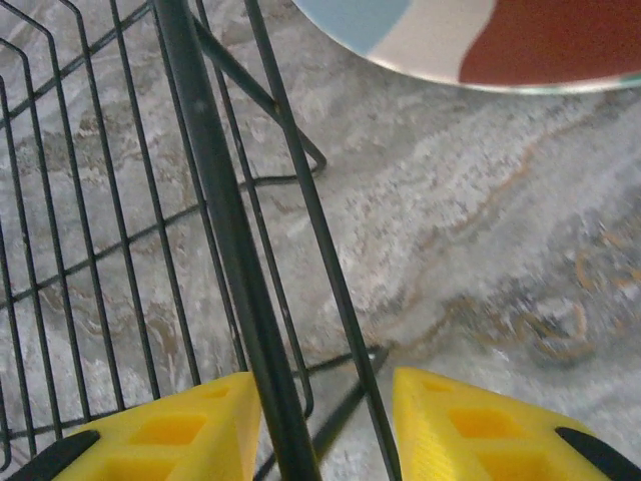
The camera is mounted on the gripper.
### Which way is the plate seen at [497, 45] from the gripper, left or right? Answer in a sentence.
In the photo, the plate seen at [497, 45] is found to the right of the gripper.

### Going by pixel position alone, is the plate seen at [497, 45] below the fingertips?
No.

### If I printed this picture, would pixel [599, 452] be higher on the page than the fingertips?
No.

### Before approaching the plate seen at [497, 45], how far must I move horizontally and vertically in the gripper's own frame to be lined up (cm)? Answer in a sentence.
In the end effector's frame, pointing the fingers straight at the plate seen at [497, 45] calls for a shift of 5.7 centimetres to the right and 7.6 centimetres up.

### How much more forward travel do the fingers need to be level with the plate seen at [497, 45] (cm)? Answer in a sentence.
Projected onto the approach axis, the distance from the fingertips to the plate seen at [497, 45] comes to 7.3 centimetres.

